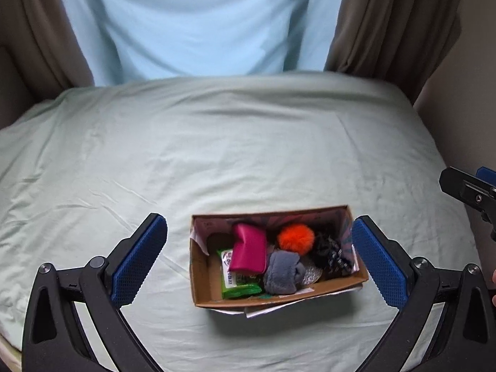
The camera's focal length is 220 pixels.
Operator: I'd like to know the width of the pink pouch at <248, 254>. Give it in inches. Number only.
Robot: 2.5
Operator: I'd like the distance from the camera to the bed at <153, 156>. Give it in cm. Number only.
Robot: 54.5
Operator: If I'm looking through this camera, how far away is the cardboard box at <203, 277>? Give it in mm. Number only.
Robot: 348
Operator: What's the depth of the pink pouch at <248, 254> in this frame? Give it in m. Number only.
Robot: 0.353
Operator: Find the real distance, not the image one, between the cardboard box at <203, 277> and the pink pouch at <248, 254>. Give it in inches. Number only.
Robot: 3.9
